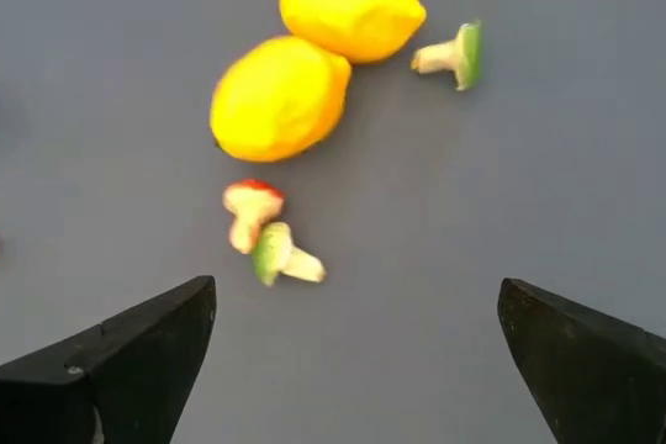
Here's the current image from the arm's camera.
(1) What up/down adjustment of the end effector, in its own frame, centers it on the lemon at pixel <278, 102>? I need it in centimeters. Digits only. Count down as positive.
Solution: -4.7
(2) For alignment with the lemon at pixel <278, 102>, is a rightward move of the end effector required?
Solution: No.
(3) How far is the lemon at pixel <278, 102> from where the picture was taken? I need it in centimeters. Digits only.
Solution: 17.4
